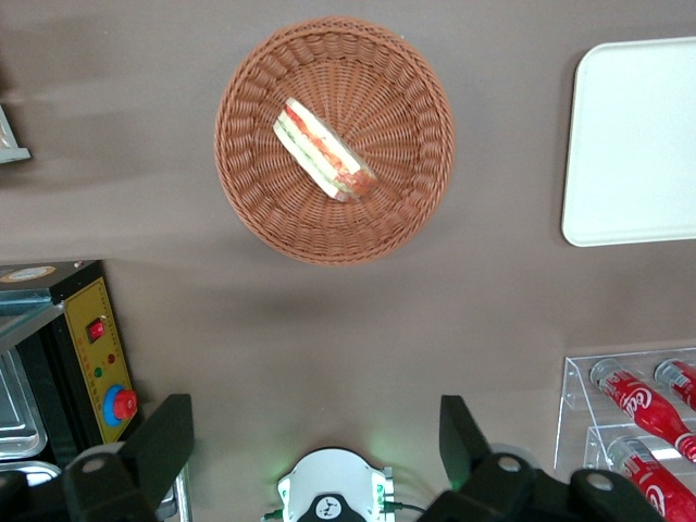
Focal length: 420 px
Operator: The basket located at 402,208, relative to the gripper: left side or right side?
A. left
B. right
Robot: B
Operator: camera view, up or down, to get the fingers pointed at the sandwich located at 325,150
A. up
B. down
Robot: A
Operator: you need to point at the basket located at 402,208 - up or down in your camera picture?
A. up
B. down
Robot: A
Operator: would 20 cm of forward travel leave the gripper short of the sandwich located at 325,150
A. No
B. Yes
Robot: B
